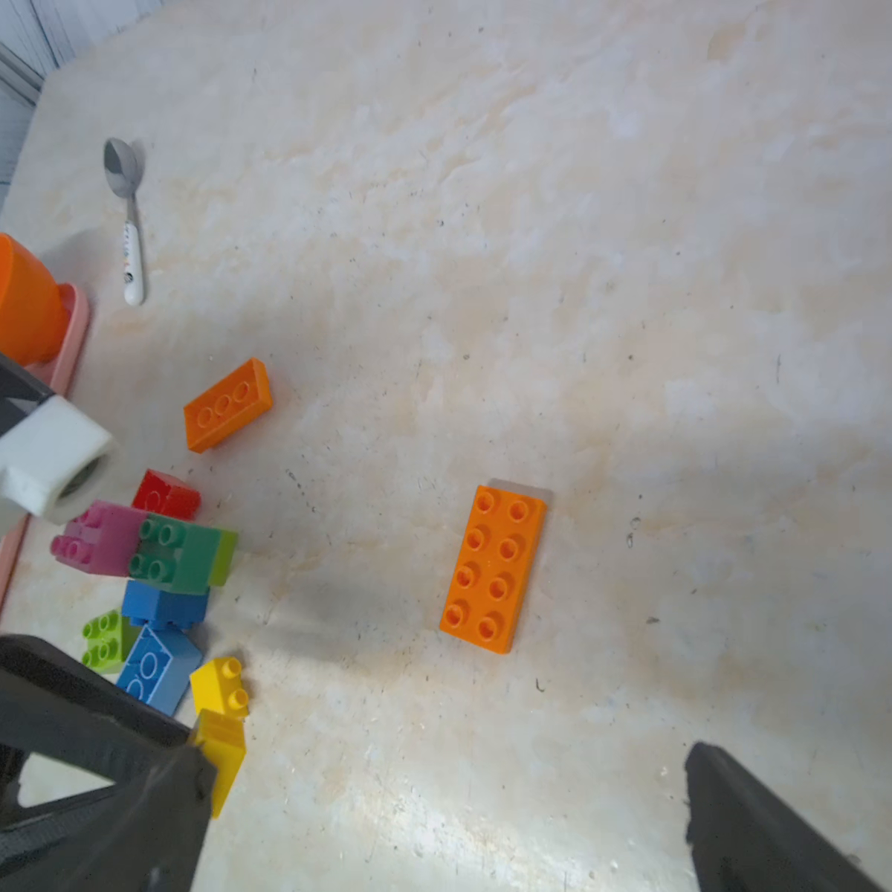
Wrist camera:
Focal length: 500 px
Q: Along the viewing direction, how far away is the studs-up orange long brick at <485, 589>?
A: Roughly 21.3 cm
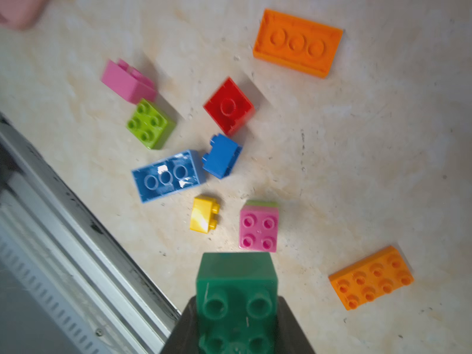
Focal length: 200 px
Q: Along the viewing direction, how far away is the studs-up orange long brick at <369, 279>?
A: Roughly 17.8 cm
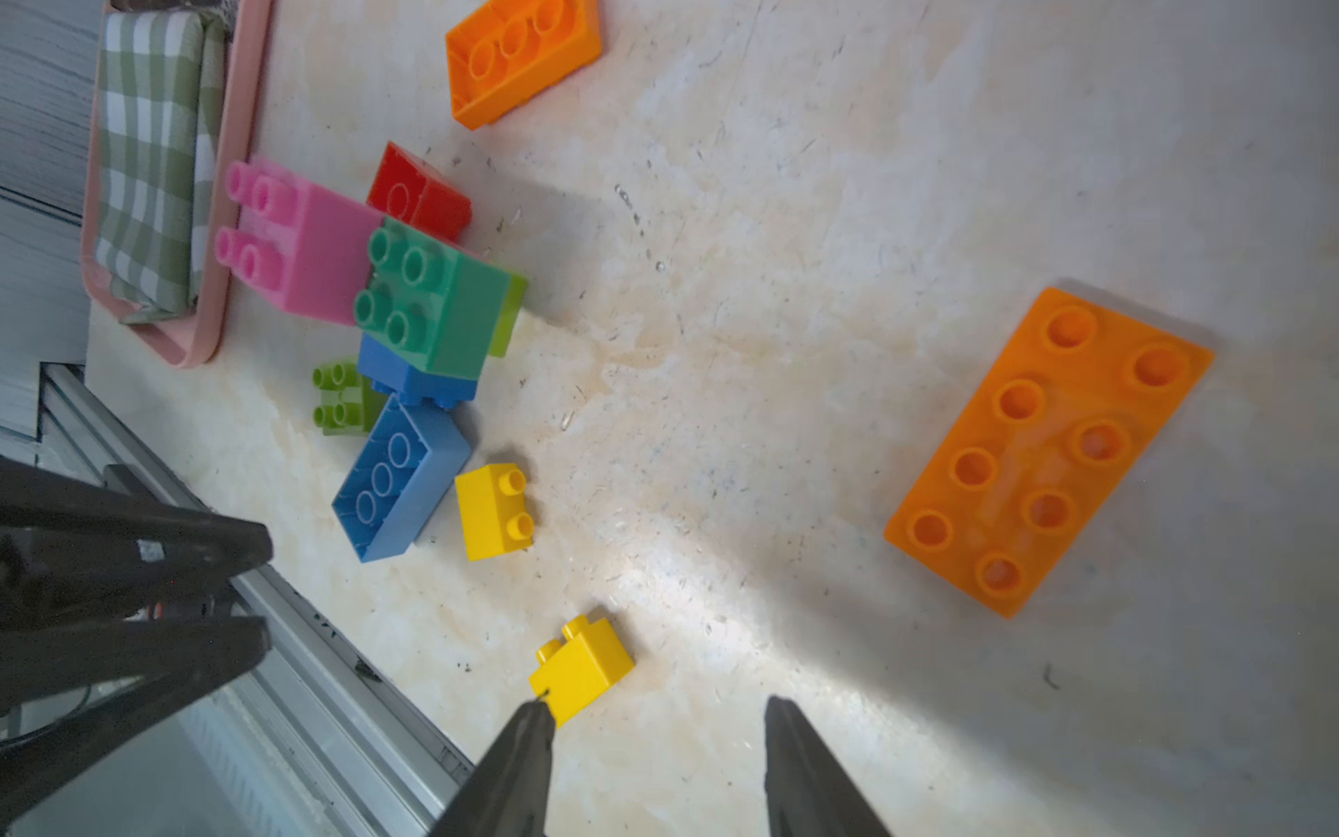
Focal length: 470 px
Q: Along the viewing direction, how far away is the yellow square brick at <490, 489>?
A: Roughly 17.1 cm
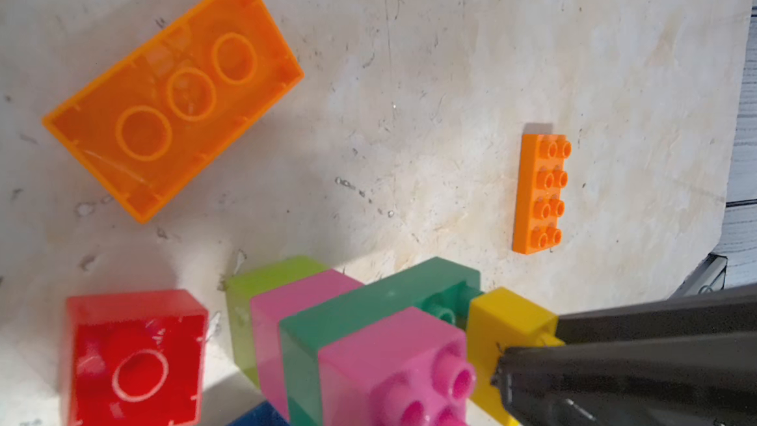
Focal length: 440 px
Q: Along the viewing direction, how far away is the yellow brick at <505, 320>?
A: Roughly 11.7 cm
